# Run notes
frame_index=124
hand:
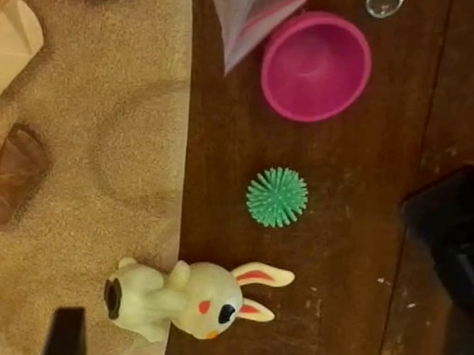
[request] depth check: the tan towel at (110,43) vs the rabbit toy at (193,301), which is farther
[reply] The rabbit toy
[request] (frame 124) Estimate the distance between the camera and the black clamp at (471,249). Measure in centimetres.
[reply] Roughly 40.4 centimetres
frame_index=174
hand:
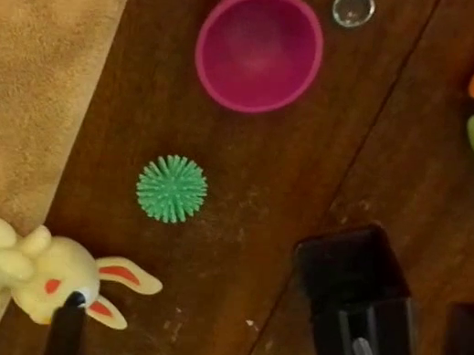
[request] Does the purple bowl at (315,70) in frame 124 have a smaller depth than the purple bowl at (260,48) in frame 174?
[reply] No
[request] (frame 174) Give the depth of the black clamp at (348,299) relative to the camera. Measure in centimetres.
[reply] Roughly 37.9 centimetres
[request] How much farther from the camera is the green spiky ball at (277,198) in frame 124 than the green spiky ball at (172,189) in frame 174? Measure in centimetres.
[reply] 5.6 centimetres
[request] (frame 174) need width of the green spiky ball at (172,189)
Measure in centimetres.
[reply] Roughly 4.0 centimetres
